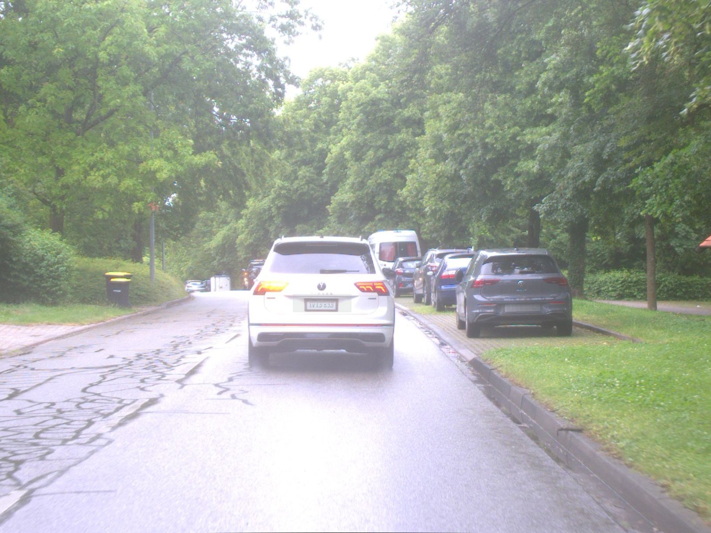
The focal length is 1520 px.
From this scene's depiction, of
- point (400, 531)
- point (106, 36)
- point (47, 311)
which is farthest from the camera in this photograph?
point (106, 36)

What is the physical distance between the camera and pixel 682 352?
18748 mm

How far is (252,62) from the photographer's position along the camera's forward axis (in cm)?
4513

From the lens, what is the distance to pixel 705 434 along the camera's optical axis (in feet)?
35.1

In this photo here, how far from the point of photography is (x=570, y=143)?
1642 inches

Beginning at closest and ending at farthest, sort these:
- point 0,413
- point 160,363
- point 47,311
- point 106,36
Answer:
1. point 0,413
2. point 160,363
3. point 47,311
4. point 106,36

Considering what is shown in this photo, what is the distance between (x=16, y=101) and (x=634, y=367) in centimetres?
3939

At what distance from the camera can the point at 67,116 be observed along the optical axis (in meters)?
49.3

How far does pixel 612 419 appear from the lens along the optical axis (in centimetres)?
1181

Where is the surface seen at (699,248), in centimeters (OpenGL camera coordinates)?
(1560, 80, -6932)

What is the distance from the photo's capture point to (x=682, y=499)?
8413 millimetres

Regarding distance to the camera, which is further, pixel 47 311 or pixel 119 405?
pixel 47 311

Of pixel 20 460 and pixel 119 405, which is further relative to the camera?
pixel 119 405

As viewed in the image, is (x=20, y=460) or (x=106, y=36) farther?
(x=106, y=36)

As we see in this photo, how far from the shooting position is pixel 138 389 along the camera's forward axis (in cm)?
1638

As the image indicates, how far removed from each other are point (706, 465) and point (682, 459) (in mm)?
177

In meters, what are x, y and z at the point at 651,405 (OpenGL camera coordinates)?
(2.42, -1.13, -12.47)

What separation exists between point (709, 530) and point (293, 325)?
10444 millimetres

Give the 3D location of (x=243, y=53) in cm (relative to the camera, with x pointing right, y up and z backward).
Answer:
(-365, 687, -4950)

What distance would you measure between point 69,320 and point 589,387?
2030 cm

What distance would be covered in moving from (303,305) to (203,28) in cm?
2874

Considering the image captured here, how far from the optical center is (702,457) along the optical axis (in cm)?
959

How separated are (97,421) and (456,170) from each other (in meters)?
39.8
